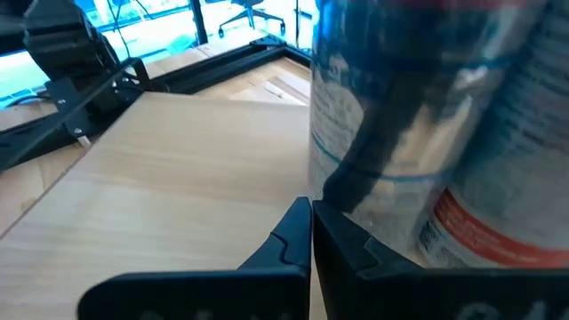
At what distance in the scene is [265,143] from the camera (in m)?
0.210

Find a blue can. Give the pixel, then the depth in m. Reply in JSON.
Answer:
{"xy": [373, 151], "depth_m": 0.093}

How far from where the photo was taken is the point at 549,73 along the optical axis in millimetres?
69

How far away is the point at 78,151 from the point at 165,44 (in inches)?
105.92

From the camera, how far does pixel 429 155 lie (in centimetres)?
9.1

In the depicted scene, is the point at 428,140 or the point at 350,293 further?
the point at 428,140

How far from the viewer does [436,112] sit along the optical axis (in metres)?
0.081

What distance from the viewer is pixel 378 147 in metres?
0.091

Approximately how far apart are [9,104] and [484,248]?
727 millimetres

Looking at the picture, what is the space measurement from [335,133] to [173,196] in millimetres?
122

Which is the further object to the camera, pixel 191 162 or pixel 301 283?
pixel 191 162

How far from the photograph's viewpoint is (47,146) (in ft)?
1.381

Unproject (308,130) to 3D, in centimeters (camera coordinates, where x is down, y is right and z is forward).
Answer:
(-2.3, 1.4, 22.1)

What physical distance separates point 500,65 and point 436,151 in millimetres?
29

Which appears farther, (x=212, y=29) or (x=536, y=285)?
(x=212, y=29)

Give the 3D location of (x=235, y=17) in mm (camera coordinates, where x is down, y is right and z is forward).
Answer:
(-1467, -568, 2957)

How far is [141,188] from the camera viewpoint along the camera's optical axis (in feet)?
0.596

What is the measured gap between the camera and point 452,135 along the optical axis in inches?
3.43
